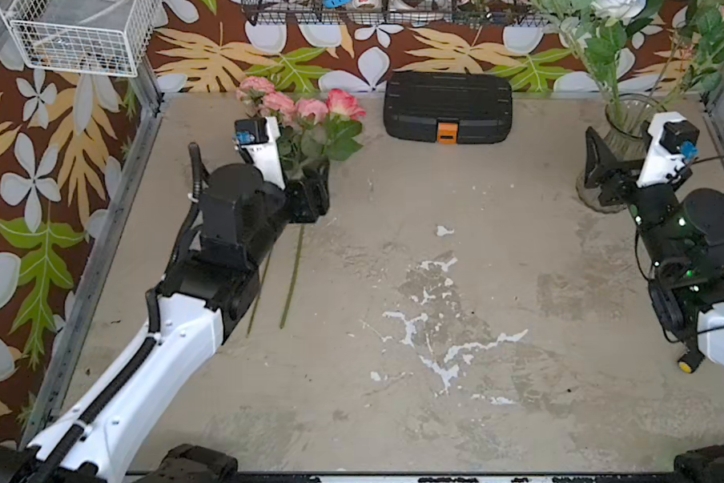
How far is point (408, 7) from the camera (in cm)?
93.6
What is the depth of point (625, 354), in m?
0.897
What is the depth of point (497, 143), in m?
1.150
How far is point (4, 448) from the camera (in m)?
0.419
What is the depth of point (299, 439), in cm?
81.6
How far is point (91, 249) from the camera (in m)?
1.056
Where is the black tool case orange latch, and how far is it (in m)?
(424, 107), 1.146 m
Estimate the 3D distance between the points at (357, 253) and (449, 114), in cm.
31.8
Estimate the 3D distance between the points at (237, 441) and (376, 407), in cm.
19.8
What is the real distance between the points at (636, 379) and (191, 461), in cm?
61.9
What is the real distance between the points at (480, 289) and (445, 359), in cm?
13.3
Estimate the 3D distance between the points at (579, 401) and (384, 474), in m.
0.296
